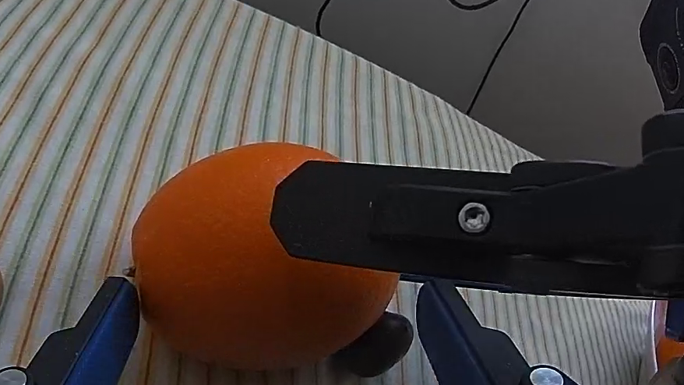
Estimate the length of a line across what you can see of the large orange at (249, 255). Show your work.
Actual size ≈ 5.9 cm
Edges: (200, 160), (305, 364)
Apparent size = √((305 - 200)² + (364 - 160)²) = 229 px
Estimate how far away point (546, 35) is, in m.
0.45
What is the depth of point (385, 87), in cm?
27.0
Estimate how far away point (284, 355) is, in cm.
11.2
